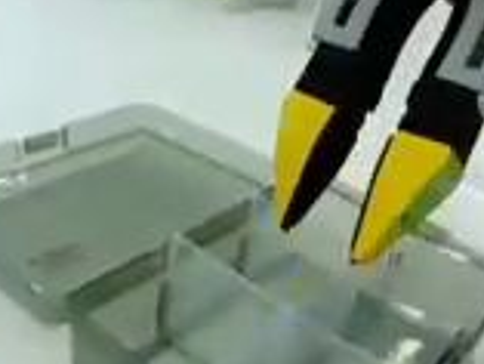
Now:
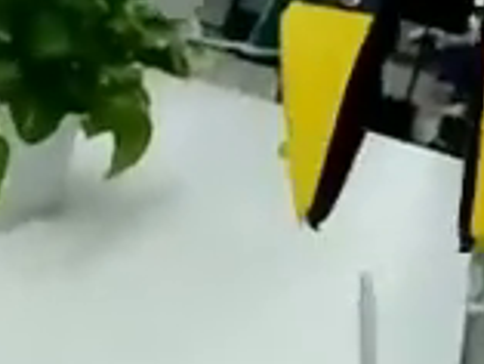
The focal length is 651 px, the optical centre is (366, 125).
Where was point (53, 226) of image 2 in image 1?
[290, 14]
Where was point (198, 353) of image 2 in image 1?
hidden
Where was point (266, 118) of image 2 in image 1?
out of view
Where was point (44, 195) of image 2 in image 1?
out of view
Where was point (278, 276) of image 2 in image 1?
out of view
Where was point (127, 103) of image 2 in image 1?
out of view
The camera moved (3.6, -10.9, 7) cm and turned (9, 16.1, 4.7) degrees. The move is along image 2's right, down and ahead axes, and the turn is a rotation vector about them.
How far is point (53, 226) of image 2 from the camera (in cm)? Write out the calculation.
Same point in image 1: (290, 14)
Lens distortion: too large to triangulate
Estimated depth ≈ 64.9 cm
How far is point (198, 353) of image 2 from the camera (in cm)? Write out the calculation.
Same point in image 1: hidden, so can't triangulate
Estimated depth ≈ 51.0 cm
